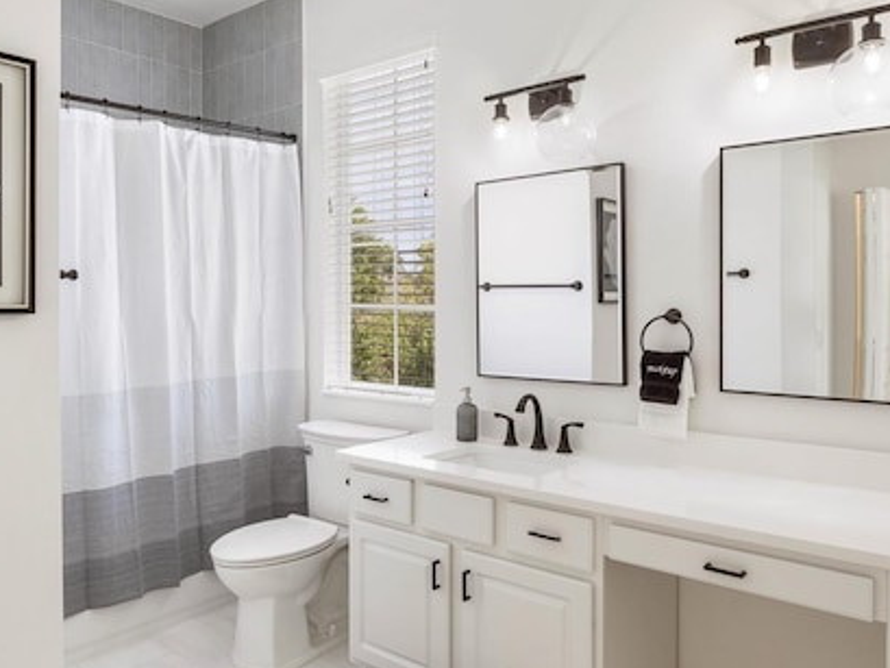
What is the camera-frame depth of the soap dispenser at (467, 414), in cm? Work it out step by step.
Edges: (467, 386), (467, 442)
True size across the view ≈ 20.8 cm
Apparent size = 442 - 386 = 56 px
Focal length ≈ 740 px
Distance from the camera = focal length * true size / apparent size = 740 * 20.8 / 56 = 274.9 cm
